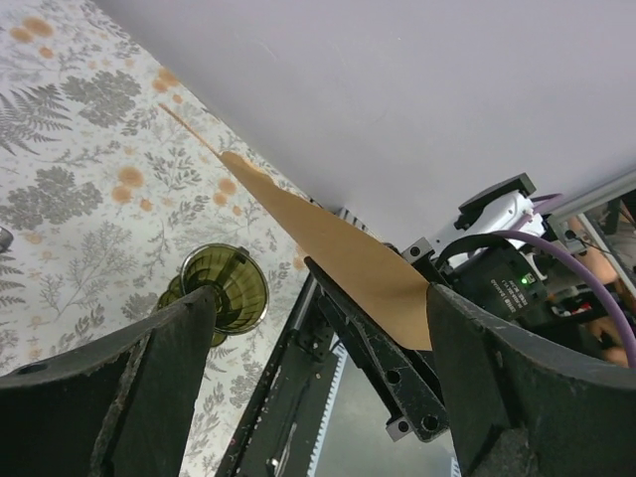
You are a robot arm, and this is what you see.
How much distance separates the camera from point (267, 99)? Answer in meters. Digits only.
0.842

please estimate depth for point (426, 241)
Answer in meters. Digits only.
0.242

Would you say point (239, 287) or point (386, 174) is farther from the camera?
point (386, 174)

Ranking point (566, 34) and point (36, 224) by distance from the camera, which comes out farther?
point (566, 34)

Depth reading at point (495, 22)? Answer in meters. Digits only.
0.641

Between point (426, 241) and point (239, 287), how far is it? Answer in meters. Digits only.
0.285

